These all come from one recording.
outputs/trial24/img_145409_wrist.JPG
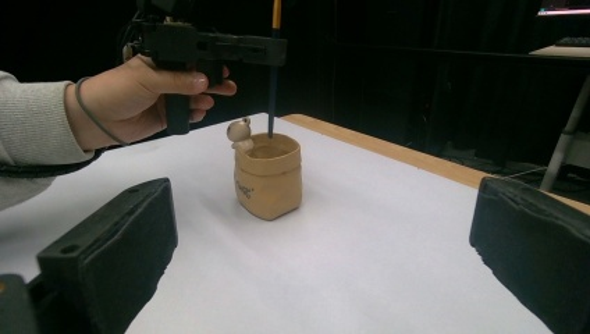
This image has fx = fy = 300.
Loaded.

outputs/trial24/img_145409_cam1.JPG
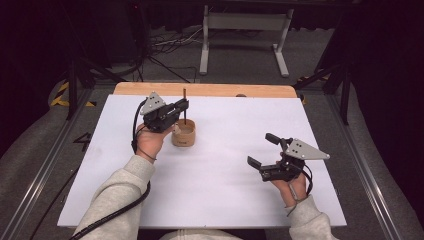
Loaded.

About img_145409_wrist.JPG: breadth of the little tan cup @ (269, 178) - 7.7 cm
